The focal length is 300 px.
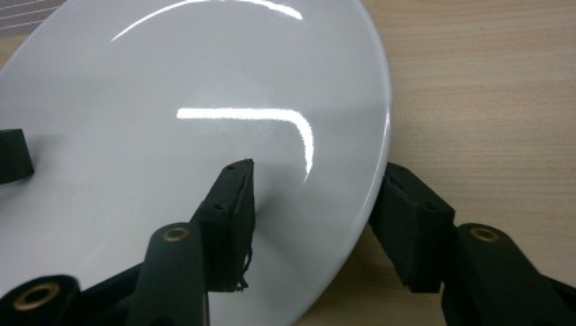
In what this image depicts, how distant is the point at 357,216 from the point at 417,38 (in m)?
0.112

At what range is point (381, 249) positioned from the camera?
0.393 feet

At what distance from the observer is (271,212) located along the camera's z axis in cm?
9.6

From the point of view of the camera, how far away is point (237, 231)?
6.9cm

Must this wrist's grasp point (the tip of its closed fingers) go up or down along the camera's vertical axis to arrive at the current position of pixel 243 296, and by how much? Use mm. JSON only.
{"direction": "down", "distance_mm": 32}

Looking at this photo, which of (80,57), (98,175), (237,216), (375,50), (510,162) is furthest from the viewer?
(80,57)

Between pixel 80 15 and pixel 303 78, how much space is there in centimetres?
14.1

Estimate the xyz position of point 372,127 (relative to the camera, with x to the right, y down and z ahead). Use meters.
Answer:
(0.025, -0.010, 0.087)

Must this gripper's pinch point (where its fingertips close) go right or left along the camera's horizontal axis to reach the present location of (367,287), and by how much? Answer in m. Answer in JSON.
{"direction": "right", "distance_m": 0.023}

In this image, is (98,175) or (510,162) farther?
(98,175)

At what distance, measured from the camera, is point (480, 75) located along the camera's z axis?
0.437 ft

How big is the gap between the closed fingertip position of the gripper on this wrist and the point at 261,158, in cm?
2.0

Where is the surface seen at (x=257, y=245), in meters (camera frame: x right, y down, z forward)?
(-0.009, 0.026, 0.092)

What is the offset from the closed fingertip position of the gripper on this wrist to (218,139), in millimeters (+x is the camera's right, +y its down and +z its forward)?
(-39, -17, 18)

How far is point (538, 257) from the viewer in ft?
0.346

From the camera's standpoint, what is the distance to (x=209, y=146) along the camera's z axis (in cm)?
13.1

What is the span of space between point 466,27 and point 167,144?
0.155 meters

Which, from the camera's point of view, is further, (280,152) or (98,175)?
(98,175)

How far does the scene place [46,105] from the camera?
0.156 m

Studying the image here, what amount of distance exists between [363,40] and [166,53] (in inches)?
4.43

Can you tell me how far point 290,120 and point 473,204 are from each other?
0.080 metres

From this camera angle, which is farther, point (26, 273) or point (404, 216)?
point (26, 273)

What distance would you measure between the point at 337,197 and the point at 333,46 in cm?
5.1

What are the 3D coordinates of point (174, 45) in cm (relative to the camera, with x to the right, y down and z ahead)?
(-6.0, -6.3, 15.7)

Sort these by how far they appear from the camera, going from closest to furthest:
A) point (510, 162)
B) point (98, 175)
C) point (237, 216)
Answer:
point (237, 216), point (510, 162), point (98, 175)

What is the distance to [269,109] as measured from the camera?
0.392ft

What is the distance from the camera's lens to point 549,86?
124 millimetres
